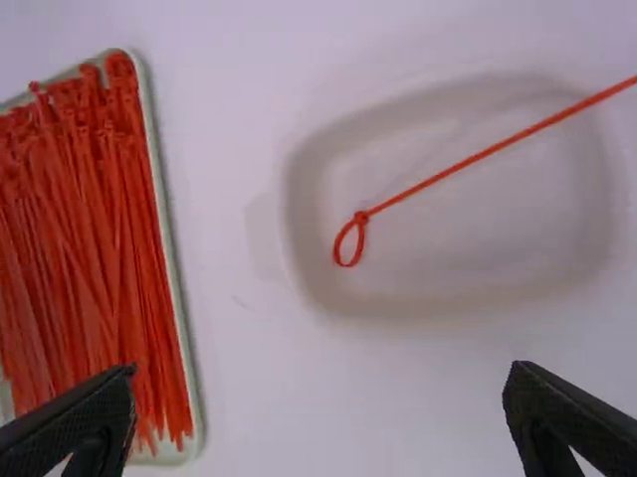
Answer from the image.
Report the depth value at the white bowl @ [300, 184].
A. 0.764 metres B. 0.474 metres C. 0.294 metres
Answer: C
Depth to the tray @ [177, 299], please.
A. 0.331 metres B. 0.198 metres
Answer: A
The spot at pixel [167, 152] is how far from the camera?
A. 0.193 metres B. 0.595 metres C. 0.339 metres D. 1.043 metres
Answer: C
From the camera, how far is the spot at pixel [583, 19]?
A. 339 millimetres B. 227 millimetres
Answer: B
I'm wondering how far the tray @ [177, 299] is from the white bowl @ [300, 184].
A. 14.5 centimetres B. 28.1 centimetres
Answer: A
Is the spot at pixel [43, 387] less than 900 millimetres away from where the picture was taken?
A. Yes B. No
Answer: A
